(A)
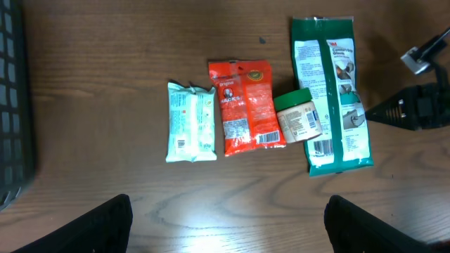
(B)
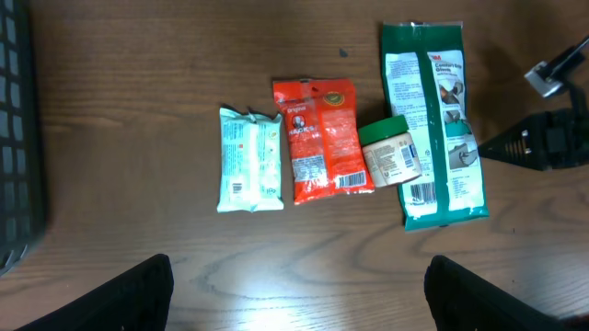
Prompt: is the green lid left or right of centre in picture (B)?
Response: right

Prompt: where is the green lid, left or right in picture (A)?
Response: right

